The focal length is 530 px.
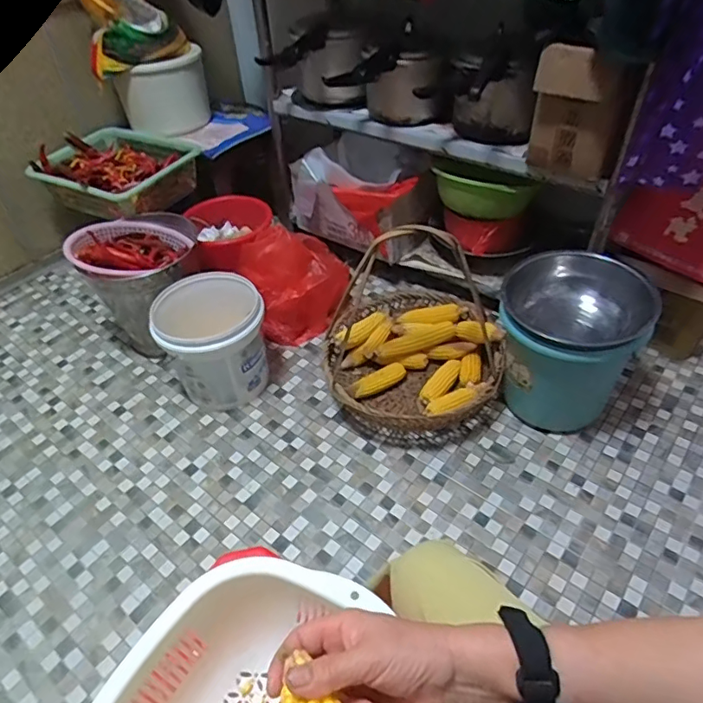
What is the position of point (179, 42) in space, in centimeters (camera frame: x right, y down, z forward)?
(-50.7, -91.0, 155.8)

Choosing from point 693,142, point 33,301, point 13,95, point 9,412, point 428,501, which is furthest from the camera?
point 33,301

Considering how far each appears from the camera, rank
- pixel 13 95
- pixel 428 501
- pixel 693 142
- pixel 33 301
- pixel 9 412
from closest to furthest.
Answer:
1. pixel 693 142
2. pixel 428 501
3. pixel 9 412
4. pixel 13 95
5. pixel 33 301

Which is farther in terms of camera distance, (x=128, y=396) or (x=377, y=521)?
(x=128, y=396)

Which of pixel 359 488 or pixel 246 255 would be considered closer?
pixel 359 488

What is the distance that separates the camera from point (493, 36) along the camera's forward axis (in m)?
1.063

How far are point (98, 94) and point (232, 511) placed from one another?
4.229 feet

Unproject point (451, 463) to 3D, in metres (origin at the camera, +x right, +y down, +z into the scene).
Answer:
(0.228, 0.256, 1.197)

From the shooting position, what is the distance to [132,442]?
4.143 ft

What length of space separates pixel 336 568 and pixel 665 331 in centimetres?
101.7

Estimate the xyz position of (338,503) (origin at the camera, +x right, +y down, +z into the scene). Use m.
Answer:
(-0.028, 0.330, 1.137)

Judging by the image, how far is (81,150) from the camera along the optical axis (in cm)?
156.1

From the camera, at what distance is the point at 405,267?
1.561 metres

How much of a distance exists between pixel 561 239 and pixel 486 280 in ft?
0.714

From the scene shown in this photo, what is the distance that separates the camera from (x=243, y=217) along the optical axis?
5.357 ft

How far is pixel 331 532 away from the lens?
109.5 centimetres

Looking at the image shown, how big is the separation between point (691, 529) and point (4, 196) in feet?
6.416

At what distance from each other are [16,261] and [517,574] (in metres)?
1.670

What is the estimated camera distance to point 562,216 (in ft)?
4.793

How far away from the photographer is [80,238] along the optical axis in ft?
4.052

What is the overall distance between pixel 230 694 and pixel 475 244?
1.258m

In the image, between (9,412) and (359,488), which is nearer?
(359,488)

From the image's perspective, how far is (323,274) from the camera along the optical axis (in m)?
1.441
